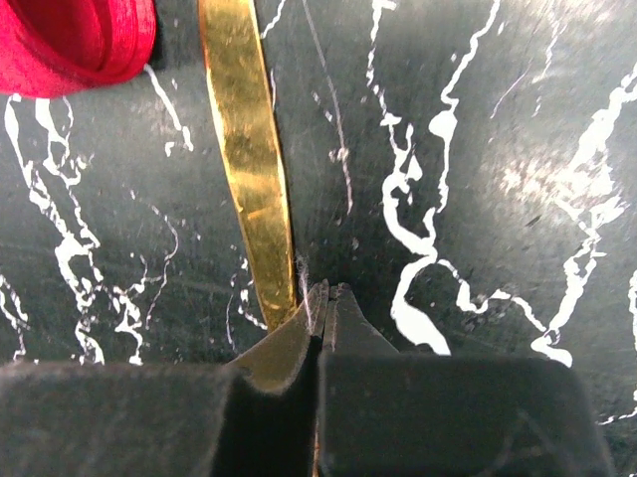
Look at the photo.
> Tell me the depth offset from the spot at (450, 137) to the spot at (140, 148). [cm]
Around 2.8 cm deeper.
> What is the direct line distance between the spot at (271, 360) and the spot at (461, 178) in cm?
My estimate is 7.8 cm.
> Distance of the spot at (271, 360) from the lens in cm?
8.1 cm, roughly.
